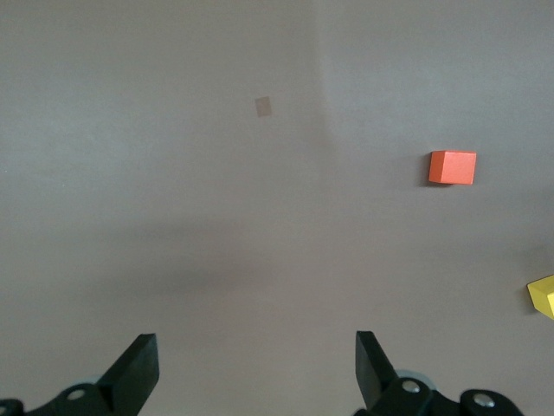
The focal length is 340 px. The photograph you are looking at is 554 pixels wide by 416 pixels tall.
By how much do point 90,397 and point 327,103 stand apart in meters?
0.514

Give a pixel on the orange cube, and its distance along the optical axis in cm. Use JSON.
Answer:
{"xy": [453, 167], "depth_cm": 50.4}

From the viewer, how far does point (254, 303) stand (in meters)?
0.598

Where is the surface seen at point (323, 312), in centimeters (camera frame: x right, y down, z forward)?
(7.7, 17.9, 59.6)

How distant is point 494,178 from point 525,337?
29.2 centimetres

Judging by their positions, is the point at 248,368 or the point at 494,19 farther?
the point at 248,368

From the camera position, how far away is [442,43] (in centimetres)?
52.0

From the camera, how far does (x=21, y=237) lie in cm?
59.3

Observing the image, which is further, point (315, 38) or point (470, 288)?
point (470, 288)

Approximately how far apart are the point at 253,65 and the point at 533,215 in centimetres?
52.6

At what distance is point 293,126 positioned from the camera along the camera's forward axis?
54.7 cm

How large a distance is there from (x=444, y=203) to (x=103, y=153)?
22.86 inches

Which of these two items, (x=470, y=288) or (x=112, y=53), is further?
(x=470, y=288)

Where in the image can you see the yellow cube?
(544, 296)

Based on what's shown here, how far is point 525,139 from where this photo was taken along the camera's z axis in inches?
21.19

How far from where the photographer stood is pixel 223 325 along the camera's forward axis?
23.86 inches

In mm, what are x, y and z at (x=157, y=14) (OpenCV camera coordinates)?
(-195, -313, 527)

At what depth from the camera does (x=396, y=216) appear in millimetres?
565

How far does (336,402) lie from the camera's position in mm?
623
